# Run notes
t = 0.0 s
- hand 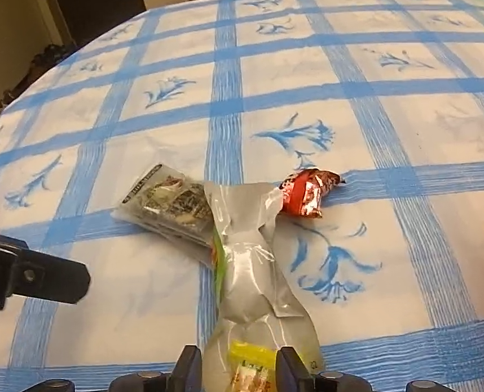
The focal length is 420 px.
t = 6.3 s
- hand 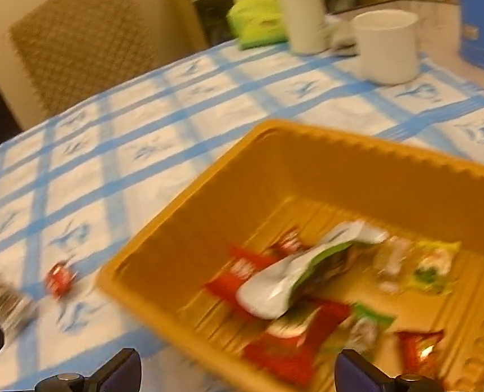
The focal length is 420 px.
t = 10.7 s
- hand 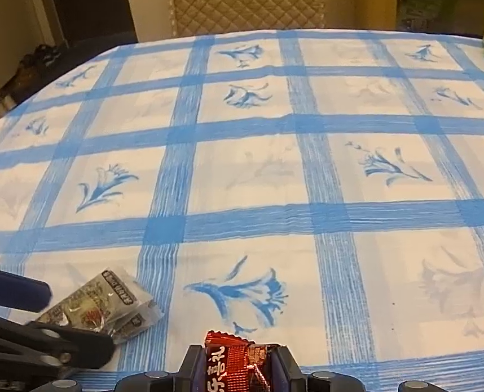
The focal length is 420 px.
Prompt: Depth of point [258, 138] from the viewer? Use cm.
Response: 35.6 centimetres

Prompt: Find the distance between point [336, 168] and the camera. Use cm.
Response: 31.6 centimetres

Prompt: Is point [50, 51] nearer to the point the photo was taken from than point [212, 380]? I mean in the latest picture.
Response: No

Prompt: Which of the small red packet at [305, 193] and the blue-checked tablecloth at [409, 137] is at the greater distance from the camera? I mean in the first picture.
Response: The blue-checked tablecloth

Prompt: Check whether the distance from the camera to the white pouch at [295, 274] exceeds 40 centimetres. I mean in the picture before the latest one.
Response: No

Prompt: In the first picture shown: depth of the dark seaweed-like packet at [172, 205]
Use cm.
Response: 23.7 centimetres

